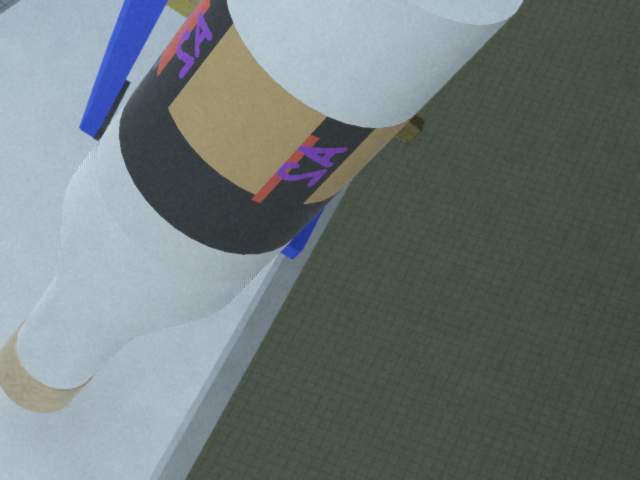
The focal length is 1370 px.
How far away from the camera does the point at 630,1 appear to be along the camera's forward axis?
1.836 metres

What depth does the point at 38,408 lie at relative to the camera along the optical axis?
0.462 meters

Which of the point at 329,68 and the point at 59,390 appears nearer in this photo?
the point at 329,68

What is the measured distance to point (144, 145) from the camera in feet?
1.170

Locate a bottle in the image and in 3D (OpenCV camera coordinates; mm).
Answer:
(228, 166), at (-23, -18, 342)

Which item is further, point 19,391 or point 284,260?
point 284,260

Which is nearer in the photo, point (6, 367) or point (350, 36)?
point (350, 36)

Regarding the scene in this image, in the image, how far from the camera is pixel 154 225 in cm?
36.4

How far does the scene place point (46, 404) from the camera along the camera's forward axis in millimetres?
460

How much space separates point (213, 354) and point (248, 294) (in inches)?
1.17

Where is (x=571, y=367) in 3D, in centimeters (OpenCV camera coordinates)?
(27.2, 13.8, 148.3)

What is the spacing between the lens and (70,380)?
449 mm

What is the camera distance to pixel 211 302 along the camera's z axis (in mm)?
392

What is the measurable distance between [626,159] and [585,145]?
53 millimetres

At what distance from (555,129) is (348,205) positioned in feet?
0.926

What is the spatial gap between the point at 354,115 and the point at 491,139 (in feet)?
4.542

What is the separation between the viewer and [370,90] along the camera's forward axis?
0.318 m

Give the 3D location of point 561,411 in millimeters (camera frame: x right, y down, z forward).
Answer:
(255, 181, 1450)
